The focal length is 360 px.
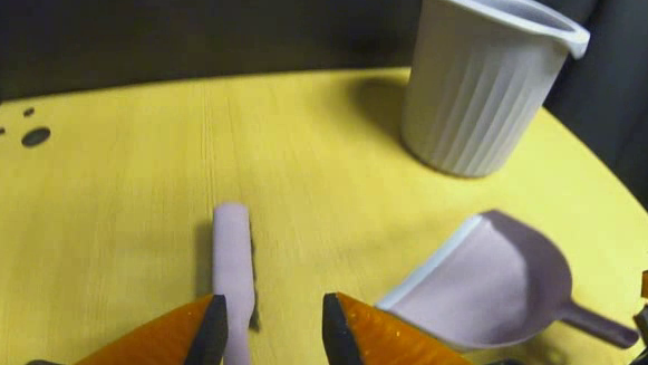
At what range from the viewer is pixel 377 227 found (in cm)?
41.5

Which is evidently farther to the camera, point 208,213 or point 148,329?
point 208,213

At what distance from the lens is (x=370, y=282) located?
36.2cm

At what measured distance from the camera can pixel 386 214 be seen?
1.405 ft

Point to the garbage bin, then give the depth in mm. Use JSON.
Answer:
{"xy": [483, 77], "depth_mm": 355}

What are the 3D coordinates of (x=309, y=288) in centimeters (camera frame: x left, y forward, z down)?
(1.2, 35.1, 12.3)

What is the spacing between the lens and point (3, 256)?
0.295 m

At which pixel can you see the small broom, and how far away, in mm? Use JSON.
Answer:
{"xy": [234, 265], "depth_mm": 289}

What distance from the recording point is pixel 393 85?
0.651 metres

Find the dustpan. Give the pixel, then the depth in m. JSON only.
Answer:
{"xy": [494, 278], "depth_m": 0.353}

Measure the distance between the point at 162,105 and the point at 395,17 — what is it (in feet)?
1.406

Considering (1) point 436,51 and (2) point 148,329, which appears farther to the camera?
(1) point 436,51

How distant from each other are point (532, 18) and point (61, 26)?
0.694 metres

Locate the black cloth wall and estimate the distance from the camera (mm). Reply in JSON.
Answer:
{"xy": [121, 21], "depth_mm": 407}

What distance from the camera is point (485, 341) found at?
0.302m

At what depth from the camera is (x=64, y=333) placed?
10.25 inches

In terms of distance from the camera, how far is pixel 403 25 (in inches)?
21.60

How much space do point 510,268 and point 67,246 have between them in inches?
19.80

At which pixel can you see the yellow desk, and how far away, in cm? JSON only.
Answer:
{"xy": [87, 233], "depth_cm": 34.9}

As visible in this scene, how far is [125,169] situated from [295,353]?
340mm

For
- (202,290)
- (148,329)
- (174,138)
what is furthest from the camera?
(174,138)

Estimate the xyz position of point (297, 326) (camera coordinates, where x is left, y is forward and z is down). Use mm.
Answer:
(21, 320, 159)
